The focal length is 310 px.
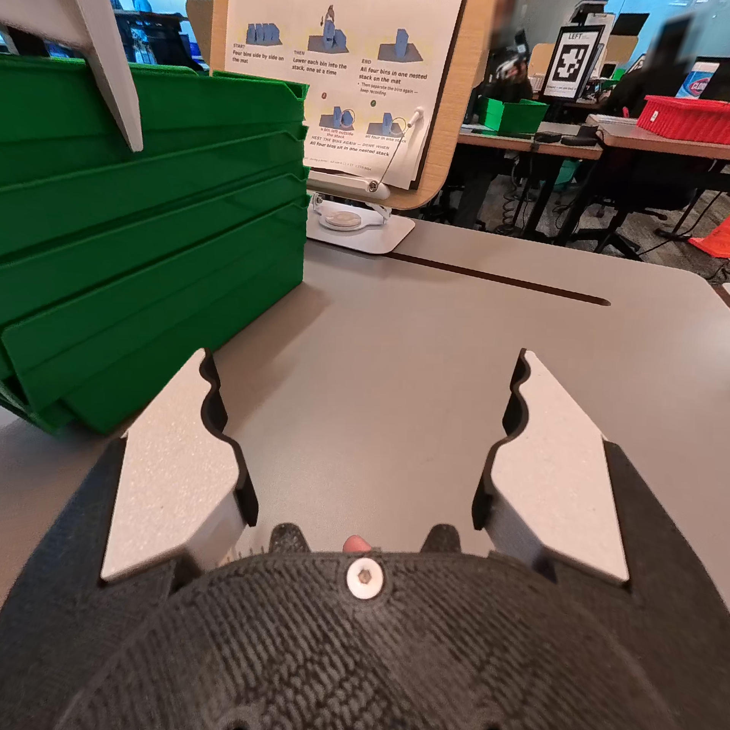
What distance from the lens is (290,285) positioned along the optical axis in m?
0.37

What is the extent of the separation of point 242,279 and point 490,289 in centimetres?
31.0

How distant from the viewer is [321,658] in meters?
0.04

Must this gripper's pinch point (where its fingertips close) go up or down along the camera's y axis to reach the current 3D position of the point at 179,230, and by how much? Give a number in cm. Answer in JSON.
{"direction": "up", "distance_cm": 7.7}

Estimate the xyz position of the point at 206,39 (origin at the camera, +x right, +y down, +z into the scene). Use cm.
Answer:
(-78.5, -161.0, 151.4)

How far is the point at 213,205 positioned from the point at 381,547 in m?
0.26

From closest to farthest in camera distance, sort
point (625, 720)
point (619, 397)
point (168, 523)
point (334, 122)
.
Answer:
point (625, 720) → point (168, 523) → point (619, 397) → point (334, 122)

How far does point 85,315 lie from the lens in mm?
173

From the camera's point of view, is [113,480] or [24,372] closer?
[113,480]

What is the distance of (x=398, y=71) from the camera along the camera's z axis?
0.34 meters

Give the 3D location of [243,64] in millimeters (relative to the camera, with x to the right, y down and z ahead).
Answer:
(-154, -381, 388)

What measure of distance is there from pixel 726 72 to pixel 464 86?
2.22 metres

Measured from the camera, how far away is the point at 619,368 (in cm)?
31.3

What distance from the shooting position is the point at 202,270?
23.9 cm

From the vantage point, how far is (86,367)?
0.610 ft

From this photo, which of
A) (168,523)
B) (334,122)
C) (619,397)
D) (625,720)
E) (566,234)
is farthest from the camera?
(566,234)

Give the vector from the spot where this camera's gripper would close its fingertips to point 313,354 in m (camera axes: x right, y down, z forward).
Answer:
(-0.051, 0.004, 0.152)

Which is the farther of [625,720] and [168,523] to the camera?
[168,523]

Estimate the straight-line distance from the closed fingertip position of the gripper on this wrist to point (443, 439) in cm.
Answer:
13.1

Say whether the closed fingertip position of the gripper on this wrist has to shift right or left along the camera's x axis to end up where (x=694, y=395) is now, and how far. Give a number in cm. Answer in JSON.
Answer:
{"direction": "right", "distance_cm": 31.3}

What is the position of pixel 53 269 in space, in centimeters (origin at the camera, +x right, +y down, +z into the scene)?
(-15.4, -4.7, 15.2)

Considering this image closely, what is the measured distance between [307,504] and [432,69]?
1.456 feet

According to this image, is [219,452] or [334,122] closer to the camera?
[219,452]

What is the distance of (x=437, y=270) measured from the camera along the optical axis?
0.44 m

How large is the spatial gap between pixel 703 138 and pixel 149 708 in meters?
1.92

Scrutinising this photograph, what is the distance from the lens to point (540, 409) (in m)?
0.09

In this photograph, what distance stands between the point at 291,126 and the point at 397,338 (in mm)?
215
